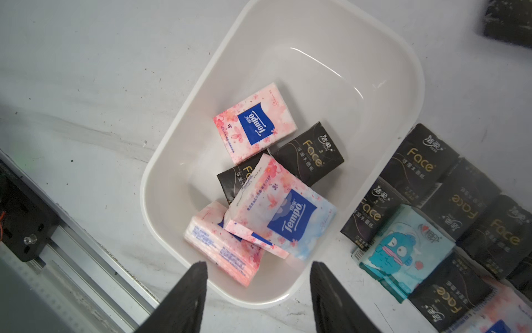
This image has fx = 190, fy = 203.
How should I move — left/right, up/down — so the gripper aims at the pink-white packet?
left: 0.6 centimeters, up: 3.6 centimeters
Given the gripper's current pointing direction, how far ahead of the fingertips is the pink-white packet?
12.6 centimeters
